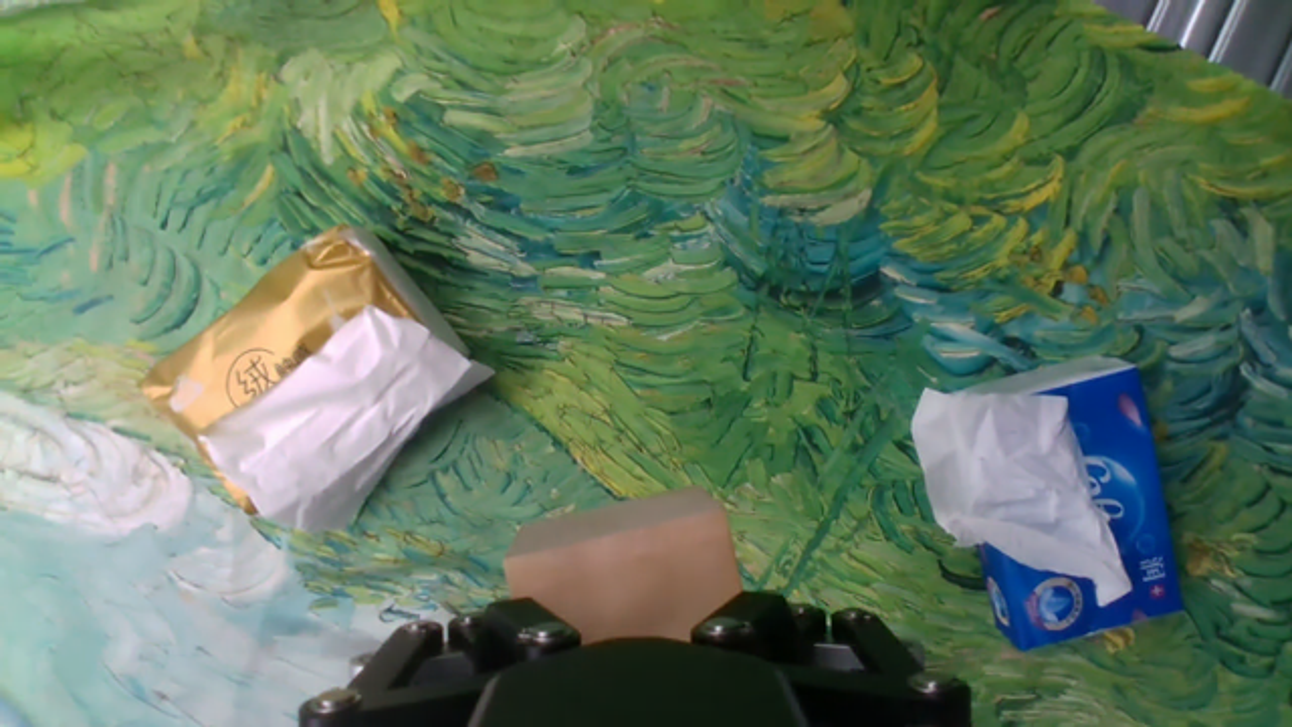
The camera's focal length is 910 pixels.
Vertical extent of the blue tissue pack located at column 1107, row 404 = 4.8 centimetres
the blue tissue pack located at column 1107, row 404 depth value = 47.0 centimetres
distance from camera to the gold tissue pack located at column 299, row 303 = 44.4 centimetres
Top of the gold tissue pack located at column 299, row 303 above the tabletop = 5.6 centimetres
